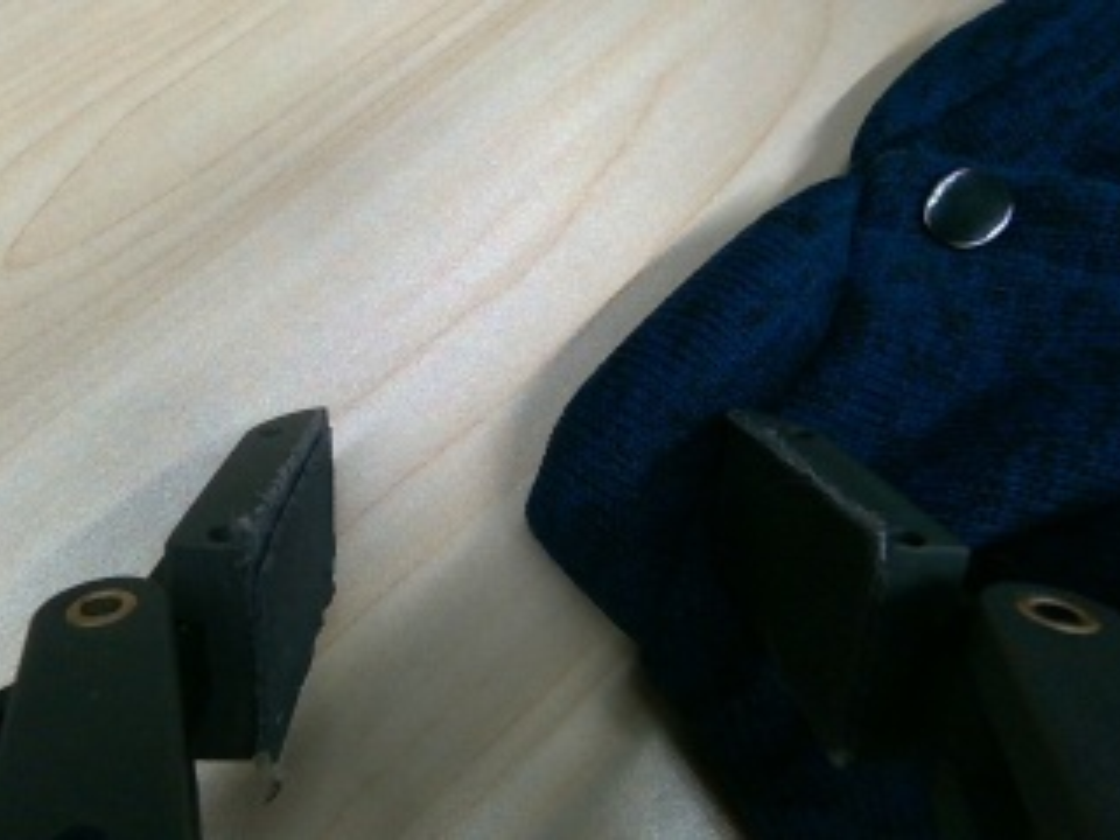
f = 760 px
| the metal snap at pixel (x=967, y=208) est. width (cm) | 1.0 |
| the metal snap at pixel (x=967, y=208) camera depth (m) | 0.098 |
